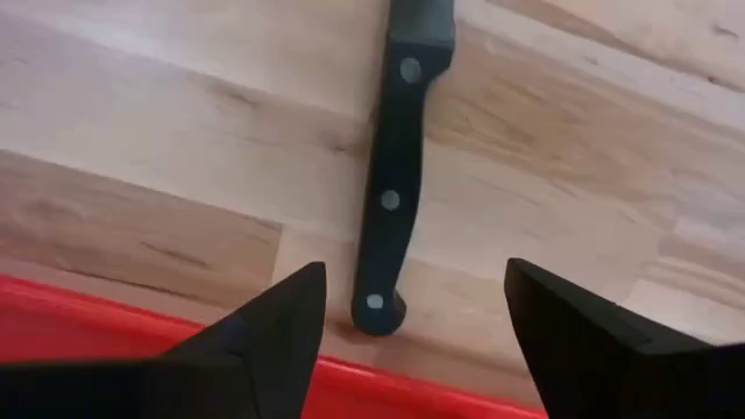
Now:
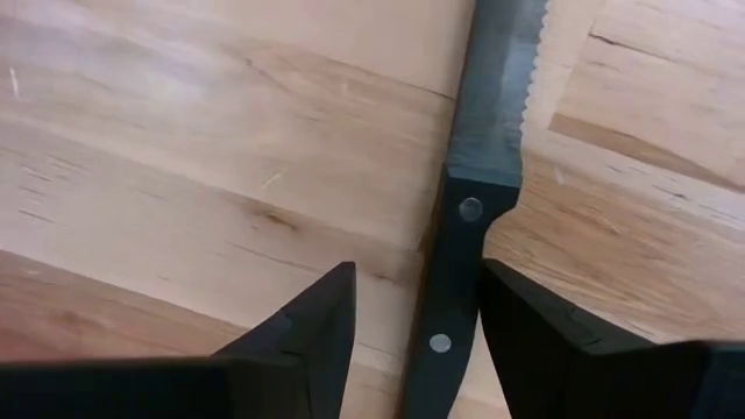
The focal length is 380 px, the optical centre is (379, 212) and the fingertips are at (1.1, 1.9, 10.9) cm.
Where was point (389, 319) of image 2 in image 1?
[346, 188]
